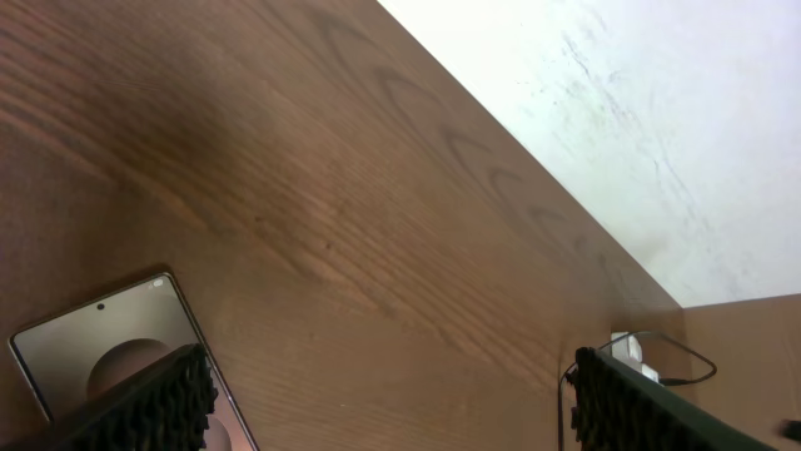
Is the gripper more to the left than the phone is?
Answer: nope
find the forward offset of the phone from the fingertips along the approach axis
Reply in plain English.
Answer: 9.1cm or so.
